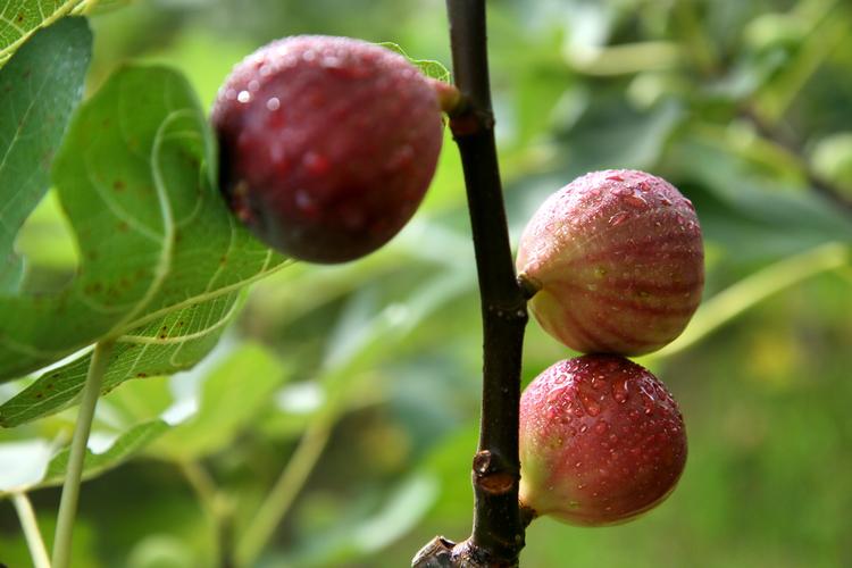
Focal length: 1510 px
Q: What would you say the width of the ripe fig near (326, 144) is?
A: A grasp on the ripe fig near (326, 144) requires a jaw opening of about 4.1 centimeters.
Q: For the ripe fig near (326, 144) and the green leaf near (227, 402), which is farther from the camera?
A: In this photo, of the ripe fig near (326, 144) and the green leaf near (227, 402), the more distant one is the green leaf.
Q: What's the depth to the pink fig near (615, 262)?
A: From where the picture was taken, the pink fig near (615, 262) is about 32.1 centimeters away.
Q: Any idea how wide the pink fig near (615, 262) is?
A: The physical width of the pink fig near (615, 262) comes out to 4.0 centimeters.
